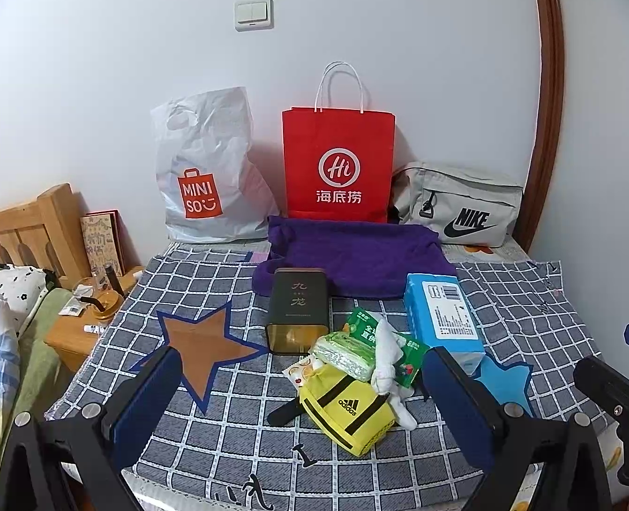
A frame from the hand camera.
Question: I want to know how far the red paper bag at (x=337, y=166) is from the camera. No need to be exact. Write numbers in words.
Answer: Fifty-seven centimetres

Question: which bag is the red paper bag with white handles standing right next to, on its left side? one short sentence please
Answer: the red paper bag is next to the white miniso bag.

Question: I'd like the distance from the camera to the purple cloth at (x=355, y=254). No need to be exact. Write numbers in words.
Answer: Fifty-eight centimetres

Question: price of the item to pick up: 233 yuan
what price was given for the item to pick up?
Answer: 233 yuan

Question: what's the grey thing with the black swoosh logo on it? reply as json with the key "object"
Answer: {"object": "nike bag"}

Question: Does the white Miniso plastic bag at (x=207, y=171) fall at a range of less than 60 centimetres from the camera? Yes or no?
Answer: Yes

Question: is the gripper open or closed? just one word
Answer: open

